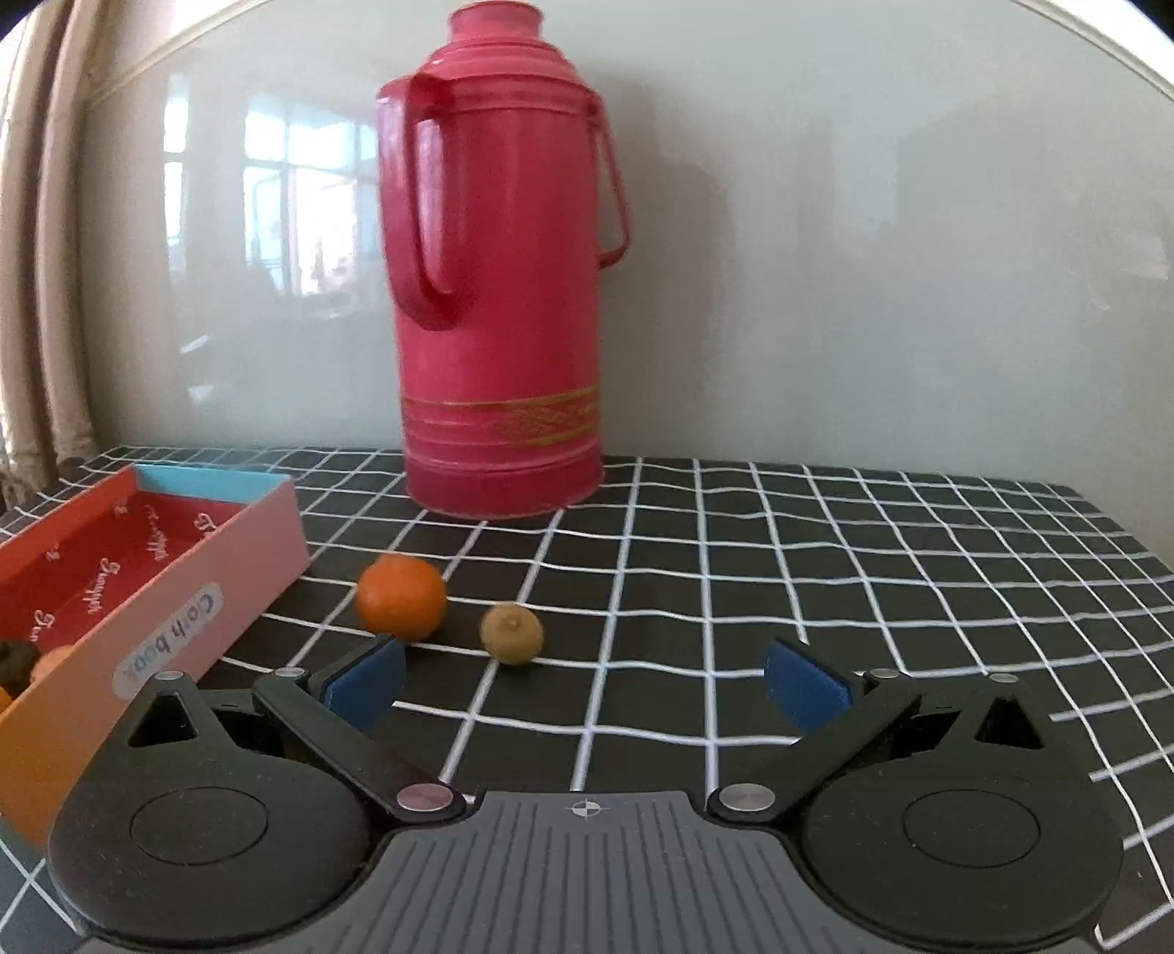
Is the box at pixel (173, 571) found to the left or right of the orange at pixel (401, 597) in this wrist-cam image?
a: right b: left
b
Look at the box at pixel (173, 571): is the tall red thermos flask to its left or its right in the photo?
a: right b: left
a
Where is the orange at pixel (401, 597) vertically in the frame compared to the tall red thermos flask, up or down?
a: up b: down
b
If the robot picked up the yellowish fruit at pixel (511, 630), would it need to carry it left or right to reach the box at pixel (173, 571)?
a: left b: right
a
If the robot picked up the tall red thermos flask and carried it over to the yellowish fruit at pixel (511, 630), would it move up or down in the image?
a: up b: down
b
